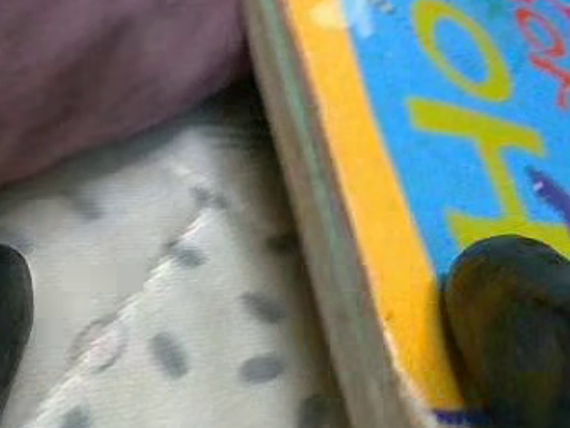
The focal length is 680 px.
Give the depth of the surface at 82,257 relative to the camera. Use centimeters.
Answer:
11.0 centimeters
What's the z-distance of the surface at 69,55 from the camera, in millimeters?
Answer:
86 millimeters
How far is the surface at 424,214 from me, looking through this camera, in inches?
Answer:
4.6 inches
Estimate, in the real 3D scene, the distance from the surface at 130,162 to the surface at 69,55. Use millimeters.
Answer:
40 millimeters
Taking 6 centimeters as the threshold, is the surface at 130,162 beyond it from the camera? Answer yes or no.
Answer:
Yes
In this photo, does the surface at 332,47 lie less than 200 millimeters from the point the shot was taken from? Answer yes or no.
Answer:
Yes
